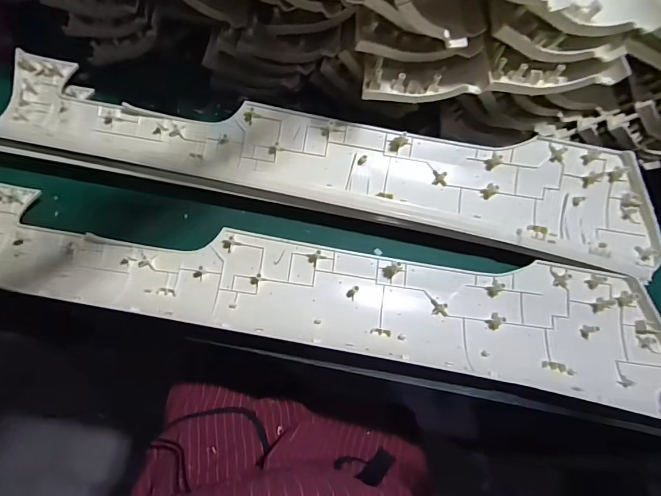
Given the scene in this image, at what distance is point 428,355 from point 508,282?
0.449ft

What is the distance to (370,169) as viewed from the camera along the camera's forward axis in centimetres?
49.9

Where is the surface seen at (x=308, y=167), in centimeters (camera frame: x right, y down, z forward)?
(-2.9, -10.2, 49.3)

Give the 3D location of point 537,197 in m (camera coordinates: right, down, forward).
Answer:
(0.258, -0.063, 0.515)

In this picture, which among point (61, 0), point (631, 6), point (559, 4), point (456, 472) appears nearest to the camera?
point (559, 4)

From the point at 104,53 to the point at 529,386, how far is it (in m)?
0.71

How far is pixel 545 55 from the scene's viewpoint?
439mm

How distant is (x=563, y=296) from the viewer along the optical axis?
1.581 ft

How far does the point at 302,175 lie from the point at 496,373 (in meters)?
0.31

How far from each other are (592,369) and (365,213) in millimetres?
304

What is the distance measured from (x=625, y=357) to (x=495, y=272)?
168mm

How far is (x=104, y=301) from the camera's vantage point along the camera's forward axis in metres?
0.38

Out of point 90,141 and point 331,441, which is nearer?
point 90,141

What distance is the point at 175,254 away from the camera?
0.44 meters

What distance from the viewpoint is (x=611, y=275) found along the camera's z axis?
484mm

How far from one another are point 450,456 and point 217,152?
1125mm

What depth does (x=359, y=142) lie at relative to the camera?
0.50 m

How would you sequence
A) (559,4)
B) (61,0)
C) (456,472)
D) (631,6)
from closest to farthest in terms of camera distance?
(559,4), (631,6), (61,0), (456,472)

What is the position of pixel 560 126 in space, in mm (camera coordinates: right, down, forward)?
(309, -165, 558)

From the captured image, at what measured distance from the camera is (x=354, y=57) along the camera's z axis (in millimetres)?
496

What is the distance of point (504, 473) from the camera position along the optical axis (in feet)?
3.93

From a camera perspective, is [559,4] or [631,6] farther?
[631,6]

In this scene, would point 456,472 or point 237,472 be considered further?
point 456,472
